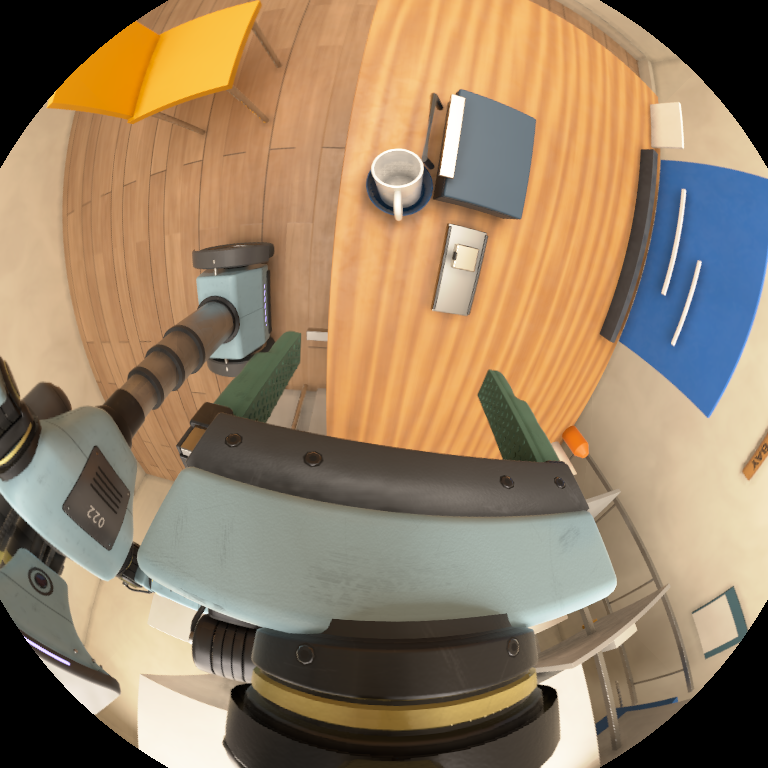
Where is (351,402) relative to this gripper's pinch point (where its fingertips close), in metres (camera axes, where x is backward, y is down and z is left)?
(-0.493, 0.056, 0.086)

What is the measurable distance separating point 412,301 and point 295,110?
3.736ft

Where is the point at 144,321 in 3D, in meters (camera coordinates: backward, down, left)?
(-1.125, -0.383, 1.468)

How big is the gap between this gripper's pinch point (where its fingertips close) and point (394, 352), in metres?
0.429

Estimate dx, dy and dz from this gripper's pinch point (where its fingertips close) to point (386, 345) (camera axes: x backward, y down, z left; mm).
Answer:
(-414, -72, 1)

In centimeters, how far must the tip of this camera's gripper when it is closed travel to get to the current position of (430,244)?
40.0

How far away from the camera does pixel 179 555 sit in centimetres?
3.0

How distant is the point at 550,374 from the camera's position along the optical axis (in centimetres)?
64.6

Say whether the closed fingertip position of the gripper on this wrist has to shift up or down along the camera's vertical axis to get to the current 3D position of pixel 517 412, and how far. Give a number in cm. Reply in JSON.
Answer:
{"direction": "down", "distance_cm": 2.5}

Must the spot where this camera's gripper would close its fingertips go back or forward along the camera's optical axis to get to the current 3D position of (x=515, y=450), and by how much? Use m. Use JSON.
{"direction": "back", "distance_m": 0.045}

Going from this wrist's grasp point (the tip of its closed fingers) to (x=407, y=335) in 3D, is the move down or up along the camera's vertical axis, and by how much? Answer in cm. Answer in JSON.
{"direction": "up", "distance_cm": 9.2}

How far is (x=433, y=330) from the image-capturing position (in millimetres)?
554

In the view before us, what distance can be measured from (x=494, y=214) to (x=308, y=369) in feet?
4.021

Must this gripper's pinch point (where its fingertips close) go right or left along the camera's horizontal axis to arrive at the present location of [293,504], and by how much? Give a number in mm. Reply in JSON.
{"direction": "left", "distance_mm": 24}

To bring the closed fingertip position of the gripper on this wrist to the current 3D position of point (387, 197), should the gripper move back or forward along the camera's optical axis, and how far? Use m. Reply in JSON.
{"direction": "forward", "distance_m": 0.194}

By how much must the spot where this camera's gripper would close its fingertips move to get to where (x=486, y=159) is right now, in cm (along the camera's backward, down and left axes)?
(-14.9, -35.6, -16.1)

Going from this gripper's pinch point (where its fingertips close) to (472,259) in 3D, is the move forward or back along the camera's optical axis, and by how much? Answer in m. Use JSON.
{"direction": "forward", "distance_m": 0.287}

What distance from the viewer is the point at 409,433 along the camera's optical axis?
0.720 meters

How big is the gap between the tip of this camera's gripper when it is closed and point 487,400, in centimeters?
5.8

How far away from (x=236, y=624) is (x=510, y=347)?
2.298ft
